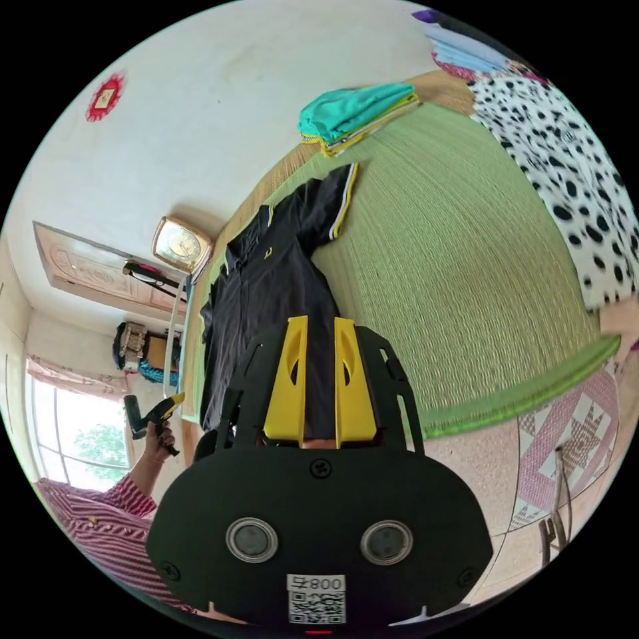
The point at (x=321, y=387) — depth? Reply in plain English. About 22.7 centimeters.
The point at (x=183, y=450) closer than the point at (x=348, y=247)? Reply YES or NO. NO
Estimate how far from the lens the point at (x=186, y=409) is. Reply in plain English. The camera is 65.1 centimeters from the point at (x=186, y=409).
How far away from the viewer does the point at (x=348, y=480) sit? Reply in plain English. Approximately 4.1 centimeters.
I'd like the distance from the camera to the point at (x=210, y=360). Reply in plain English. About 52.2 centimeters.
